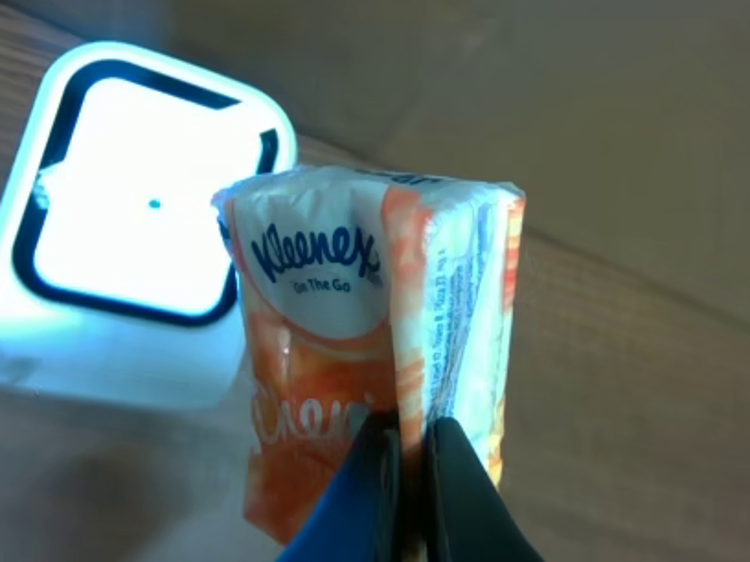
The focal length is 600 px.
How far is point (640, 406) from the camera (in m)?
0.376
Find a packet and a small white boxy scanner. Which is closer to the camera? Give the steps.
Packet: pixel (374, 250), depth ≈ 8.5 cm
Small white boxy scanner: pixel (100, 313), depth ≈ 19.8 cm
Comparison: 8.5 < 19.8
Closer: packet
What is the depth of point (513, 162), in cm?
32.9
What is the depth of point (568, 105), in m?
0.282
